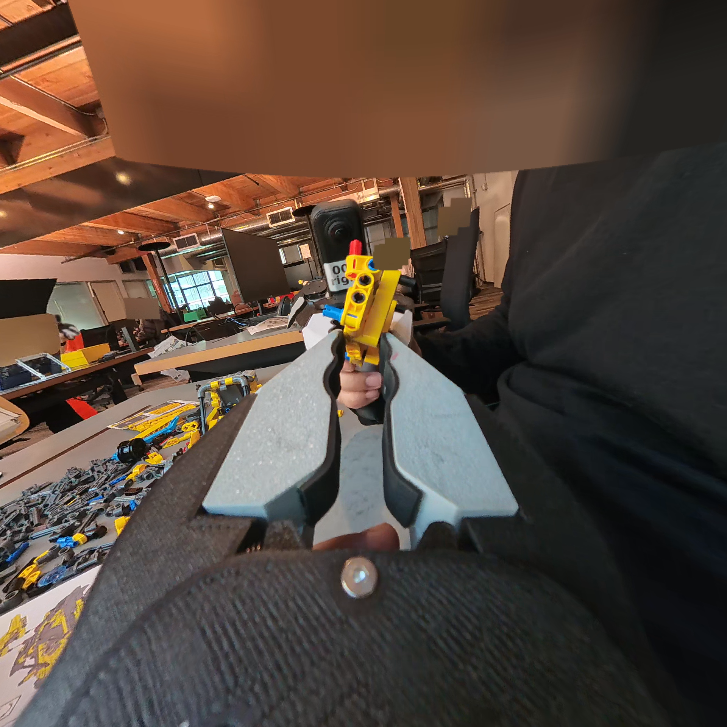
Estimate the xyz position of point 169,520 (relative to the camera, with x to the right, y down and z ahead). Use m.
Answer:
(-0.039, 0.032, 0.061)

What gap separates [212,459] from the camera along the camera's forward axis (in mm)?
74

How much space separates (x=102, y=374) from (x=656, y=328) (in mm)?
2548

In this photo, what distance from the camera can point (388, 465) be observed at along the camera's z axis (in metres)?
0.073

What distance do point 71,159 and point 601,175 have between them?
584.2 centimetres

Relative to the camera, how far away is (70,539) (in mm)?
271

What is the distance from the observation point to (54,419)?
2031mm

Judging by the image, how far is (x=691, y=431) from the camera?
12.4 centimetres

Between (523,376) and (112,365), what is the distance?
248.7 centimetres

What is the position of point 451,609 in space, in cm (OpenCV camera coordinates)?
(1.3, 3.7, 4.6)

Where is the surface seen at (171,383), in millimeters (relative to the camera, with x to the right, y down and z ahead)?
(-2703, 275, 4299)

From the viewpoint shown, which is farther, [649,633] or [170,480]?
[649,633]

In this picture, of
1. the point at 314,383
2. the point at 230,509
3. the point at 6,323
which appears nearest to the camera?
the point at 230,509

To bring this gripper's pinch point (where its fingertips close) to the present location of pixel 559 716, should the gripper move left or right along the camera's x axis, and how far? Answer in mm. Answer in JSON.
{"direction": "right", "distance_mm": 24}

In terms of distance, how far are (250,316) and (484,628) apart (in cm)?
352.3

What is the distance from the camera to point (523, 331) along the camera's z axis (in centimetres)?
24.5

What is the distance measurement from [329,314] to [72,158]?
5803 mm

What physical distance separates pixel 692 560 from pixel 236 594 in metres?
0.159

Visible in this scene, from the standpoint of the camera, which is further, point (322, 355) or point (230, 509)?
point (322, 355)

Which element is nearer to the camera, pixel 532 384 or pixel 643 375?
pixel 643 375

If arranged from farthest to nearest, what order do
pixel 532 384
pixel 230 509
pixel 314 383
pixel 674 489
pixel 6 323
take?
pixel 6 323, pixel 532 384, pixel 674 489, pixel 314 383, pixel 230 509

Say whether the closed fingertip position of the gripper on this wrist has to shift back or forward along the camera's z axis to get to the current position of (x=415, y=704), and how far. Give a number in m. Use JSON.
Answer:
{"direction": "back", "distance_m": 0.114}

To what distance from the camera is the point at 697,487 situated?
0.392 feet

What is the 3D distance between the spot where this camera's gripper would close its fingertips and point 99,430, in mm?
714

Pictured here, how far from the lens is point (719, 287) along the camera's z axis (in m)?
0.118

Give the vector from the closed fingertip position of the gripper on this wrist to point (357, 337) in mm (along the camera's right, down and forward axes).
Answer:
(-2, 4, -19)

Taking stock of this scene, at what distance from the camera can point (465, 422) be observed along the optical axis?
0.085 m
